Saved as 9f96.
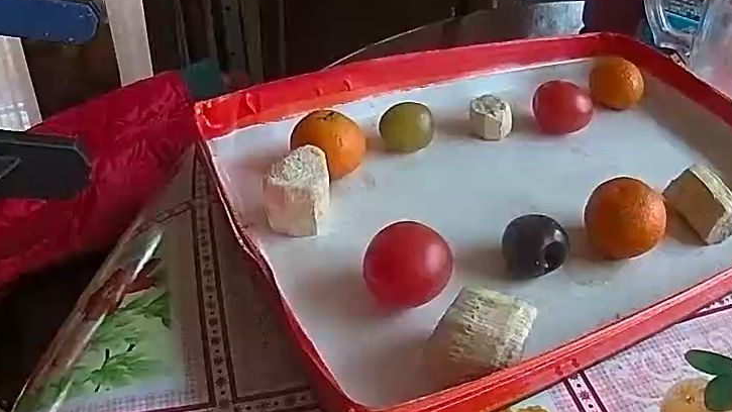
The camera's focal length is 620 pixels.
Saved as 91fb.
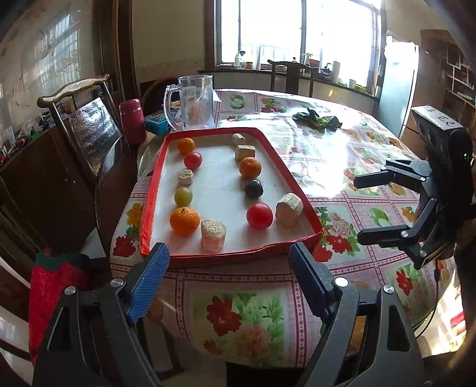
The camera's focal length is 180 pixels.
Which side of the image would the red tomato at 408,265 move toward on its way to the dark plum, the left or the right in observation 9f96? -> right
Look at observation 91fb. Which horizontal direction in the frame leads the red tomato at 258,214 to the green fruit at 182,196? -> left
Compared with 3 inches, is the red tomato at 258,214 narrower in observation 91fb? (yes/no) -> yes
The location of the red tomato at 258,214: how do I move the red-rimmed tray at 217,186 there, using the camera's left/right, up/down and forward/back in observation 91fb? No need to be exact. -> right by 2 inches, then down by 1 inch, then back by 3 inches
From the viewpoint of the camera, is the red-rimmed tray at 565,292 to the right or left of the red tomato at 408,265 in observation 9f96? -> right
